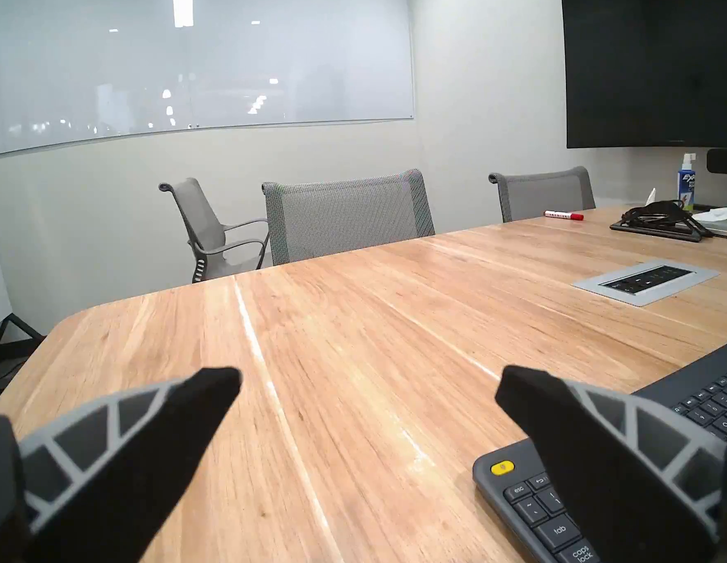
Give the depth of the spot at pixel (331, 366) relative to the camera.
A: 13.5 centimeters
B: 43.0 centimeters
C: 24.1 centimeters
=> B
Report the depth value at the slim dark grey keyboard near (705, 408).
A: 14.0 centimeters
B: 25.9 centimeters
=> B
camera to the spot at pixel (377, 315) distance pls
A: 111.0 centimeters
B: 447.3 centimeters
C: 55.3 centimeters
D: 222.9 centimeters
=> C
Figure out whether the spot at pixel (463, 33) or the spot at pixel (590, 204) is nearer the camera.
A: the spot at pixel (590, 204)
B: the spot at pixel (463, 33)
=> A
